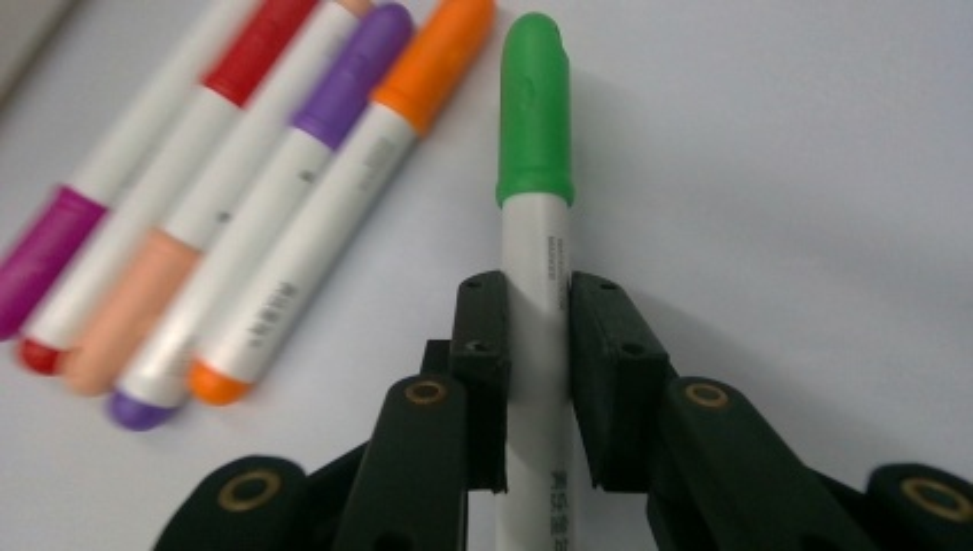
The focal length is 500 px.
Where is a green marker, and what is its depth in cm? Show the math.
Position in the image: (533, 173)
Opposite edges: (508, 282), (567, 282)
Size in pixels = 567 - 508 = 59 px
Real size ~ 1.1 cm
Depth = focal length * real size / size in pixels = 500 * 1.1 / 59 = 9.3 cm
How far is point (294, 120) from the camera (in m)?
0.138
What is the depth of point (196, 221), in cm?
13.5
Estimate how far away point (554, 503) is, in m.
0.084
